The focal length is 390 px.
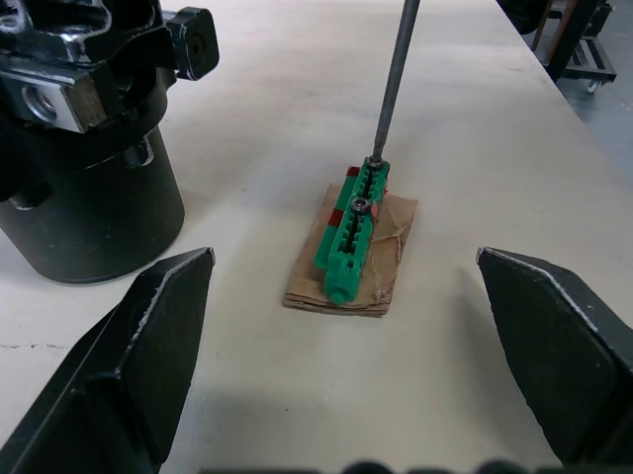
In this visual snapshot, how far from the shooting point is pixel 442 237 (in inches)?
4.86

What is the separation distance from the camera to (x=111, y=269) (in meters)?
0.106

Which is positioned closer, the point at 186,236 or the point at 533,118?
the point at 186,236

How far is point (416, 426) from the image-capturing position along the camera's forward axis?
84mm

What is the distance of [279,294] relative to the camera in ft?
0.352

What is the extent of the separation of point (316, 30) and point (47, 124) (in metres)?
0.222

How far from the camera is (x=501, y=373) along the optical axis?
0.092m

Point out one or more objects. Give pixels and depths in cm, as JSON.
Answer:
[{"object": "small green block", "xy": [352, 231], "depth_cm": 10.6}]

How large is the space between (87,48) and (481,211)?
11.8 cm

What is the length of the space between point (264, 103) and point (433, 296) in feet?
0.413

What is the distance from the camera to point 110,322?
6.5cm

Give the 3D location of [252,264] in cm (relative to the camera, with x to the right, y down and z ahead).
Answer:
(-1.9, 0.8, 11.5)

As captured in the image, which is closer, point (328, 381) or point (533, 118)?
point (328, 381)

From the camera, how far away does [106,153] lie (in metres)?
0.083

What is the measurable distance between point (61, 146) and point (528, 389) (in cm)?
10.4

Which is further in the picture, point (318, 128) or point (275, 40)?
point (275, 40)

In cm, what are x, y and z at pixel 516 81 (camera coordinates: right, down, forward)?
(10.6, -8.2, 20.6)

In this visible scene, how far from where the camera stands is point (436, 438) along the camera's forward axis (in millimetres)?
82
